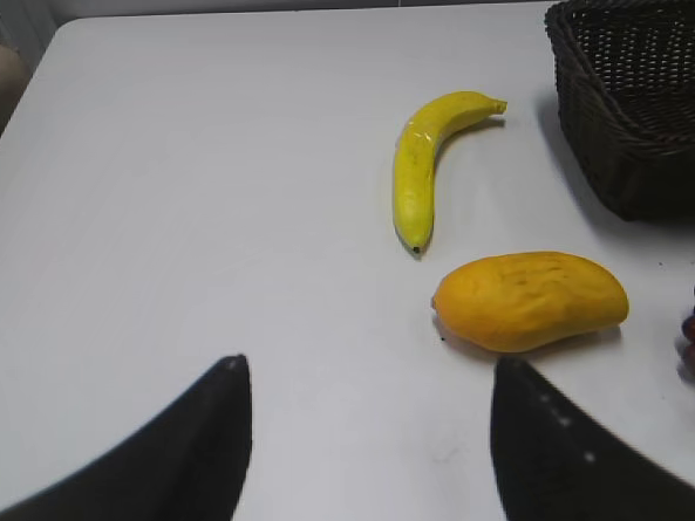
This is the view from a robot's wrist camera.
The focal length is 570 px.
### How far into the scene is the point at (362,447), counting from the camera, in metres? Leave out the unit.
0.323

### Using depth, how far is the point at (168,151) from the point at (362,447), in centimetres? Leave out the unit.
30.8

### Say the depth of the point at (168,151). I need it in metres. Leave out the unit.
0.495

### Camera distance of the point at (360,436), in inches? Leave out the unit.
12.9

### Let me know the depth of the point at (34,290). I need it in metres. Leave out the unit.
0.407

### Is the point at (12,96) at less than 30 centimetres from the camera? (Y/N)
N

